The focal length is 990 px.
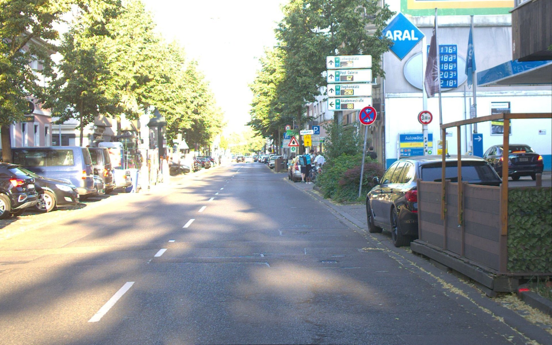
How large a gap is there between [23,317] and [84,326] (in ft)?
3.07

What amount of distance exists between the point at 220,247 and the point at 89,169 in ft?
56.9

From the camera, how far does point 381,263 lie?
14.0 m

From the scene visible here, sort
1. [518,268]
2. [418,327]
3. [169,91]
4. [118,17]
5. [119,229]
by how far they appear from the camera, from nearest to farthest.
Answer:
[418,327] → [518,268] → [119,229] → [118,17] → [169,91]

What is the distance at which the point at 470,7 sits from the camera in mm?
52331

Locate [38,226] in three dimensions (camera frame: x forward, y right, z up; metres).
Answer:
(23.00, -5.49, -1.35)

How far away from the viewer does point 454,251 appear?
1295 cm

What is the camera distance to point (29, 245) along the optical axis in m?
18.5

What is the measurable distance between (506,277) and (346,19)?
1255 inches

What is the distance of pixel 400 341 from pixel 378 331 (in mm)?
494

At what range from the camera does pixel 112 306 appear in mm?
9995

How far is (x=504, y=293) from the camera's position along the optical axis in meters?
10.1

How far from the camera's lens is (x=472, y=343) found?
819 centimetres

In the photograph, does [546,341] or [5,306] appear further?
[5,306]

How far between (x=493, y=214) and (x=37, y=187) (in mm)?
17724

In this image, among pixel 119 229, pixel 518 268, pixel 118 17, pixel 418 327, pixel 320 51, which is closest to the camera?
pixel 418 327

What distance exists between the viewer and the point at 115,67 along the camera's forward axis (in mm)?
46071

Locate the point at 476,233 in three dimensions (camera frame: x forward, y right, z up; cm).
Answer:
(1180, 242, -77)

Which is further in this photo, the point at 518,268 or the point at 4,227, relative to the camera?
the point at 4,227

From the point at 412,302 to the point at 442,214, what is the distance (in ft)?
12.2

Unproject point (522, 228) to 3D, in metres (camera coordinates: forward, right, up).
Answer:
(10.13, 2.55, -0.60)

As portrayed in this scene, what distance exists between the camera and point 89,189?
108 ft

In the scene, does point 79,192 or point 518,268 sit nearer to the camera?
point 518,268
